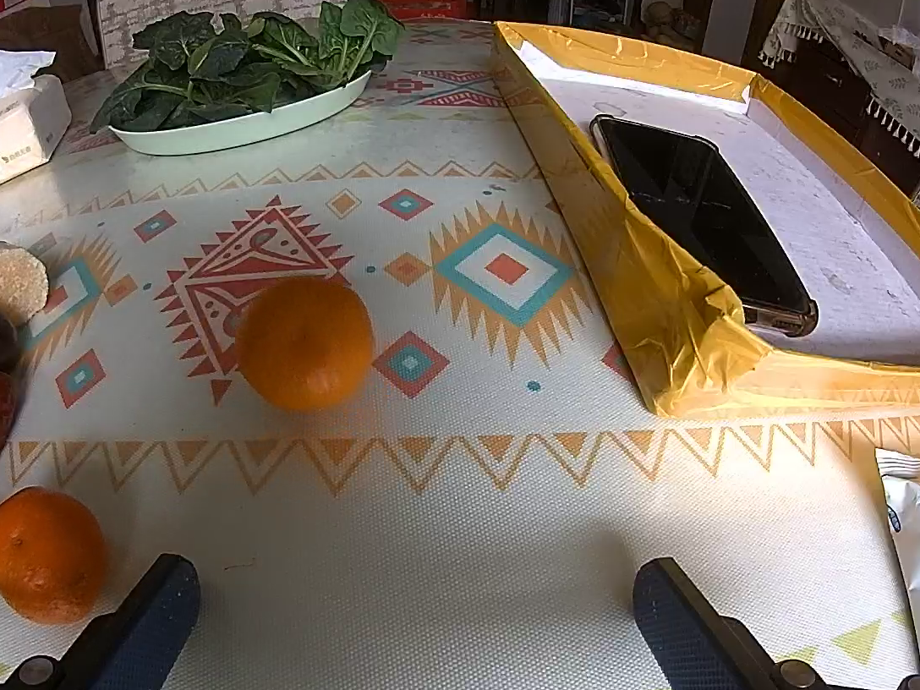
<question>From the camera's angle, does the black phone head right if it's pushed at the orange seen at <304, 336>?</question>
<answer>No.</answer>
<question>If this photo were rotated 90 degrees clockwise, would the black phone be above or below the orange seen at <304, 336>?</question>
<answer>Below.</answer>
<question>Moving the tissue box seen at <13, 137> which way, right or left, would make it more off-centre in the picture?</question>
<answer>Left.</answer>
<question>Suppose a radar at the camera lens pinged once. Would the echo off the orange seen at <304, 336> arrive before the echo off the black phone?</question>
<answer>Yes.</answer>
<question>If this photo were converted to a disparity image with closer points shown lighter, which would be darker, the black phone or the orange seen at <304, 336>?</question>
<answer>The black phone.</answer>
